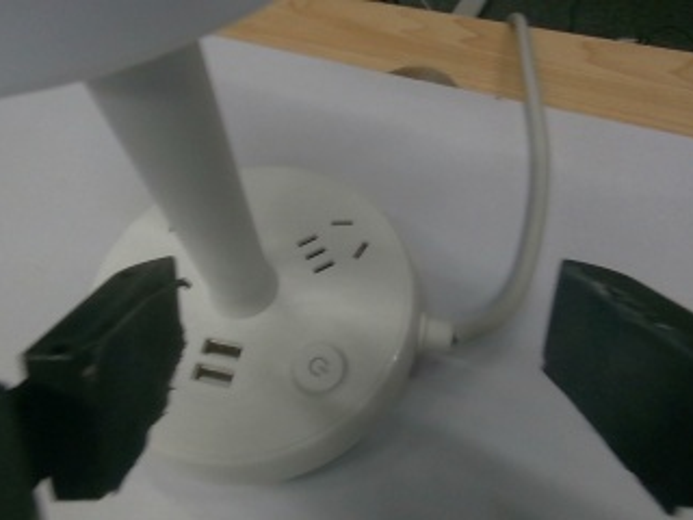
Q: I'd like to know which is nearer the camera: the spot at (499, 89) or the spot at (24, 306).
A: the spot at (24, 306)
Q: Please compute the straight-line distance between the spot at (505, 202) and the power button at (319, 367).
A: 11.9 cm
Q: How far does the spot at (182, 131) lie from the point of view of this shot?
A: 9.2 cm
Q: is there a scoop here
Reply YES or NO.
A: NO
